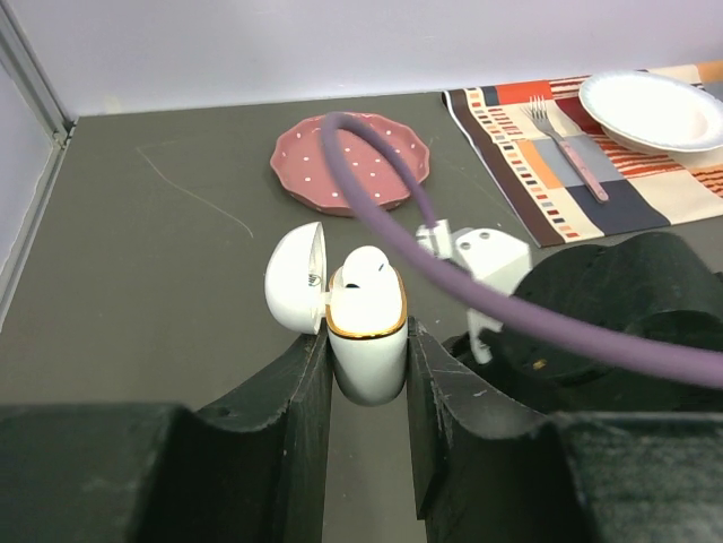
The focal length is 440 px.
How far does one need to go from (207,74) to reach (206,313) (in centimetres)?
40.3

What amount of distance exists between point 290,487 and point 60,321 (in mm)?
443

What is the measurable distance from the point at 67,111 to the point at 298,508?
0.759 meters

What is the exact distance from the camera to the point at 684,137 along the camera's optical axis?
0.611m

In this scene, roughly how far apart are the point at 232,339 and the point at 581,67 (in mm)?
730

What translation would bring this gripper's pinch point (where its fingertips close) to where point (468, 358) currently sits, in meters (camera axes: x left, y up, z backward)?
(-0.058, -0.031, -0.109)

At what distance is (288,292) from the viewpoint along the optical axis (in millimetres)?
114

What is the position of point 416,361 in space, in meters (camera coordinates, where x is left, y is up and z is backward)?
(-0.012, -0.022, -0.108)

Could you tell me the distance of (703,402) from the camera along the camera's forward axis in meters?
0.154

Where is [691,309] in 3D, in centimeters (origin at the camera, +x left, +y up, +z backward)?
(-9.4, -1.1, -12.6)

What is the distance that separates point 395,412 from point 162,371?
20.7 cm

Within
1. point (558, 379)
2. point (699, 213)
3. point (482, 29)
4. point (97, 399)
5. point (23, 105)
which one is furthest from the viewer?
point (482, 29)

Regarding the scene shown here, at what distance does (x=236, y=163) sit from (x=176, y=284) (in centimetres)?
20.0

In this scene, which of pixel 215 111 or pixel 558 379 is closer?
pixel 558 379

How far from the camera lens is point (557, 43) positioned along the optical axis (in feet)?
2.325

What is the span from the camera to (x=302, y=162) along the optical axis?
1.836 feet

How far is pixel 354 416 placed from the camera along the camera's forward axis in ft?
1.200

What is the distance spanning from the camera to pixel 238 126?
62.4 cm

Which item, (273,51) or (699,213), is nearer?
(699,213)

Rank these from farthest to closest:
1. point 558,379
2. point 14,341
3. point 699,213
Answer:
point 699,213 > point 14,341 > point 558,379

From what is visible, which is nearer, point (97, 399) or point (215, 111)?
point (97, 399)

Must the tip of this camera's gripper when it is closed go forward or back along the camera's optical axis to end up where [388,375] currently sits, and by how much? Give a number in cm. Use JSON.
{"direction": "back", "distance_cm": 3.0}

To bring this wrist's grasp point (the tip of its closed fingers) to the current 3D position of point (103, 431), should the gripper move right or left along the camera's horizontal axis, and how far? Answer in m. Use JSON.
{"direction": "left", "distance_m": 0.021}

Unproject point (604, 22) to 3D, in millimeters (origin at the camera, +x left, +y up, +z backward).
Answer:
(-380, 400, -698)

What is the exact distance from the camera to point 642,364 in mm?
101

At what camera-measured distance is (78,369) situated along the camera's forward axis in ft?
1.260

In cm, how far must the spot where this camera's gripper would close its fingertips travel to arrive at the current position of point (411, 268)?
31.6
